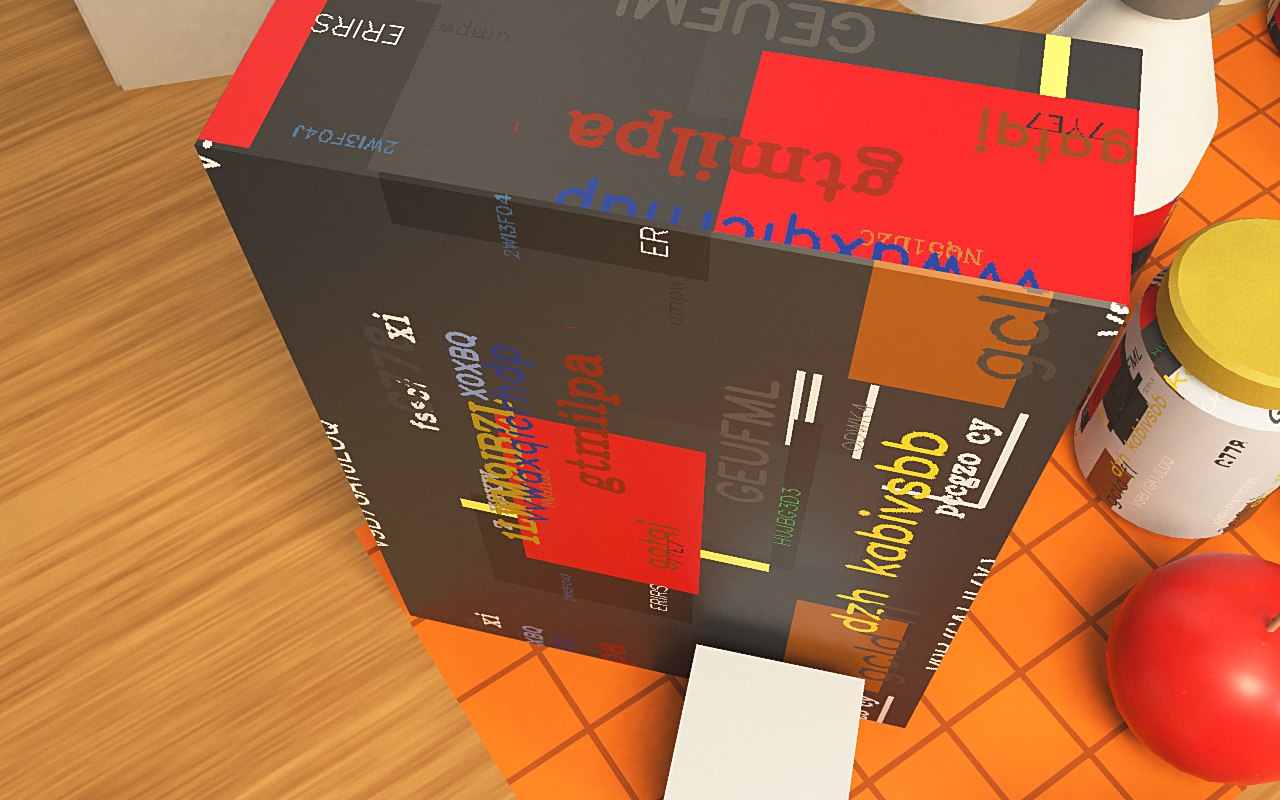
In terms of distance from the camera, by what margin does point (385, 507) exceed the box at (686, 305)? (in millimeters) Use a full sentence.

The extra depth of point (385, 507) over the box at (686, 305) is 115 mm.

Which one is less deep in the scene, point (165, 206) or point (526, 220)? Use a full sentence.

Between point (165, 206) and point (526, 220), the one more in the foreground is point (526, 220).

Given 200 mm, is point (1227, 299) nearer the camera than that?

No.

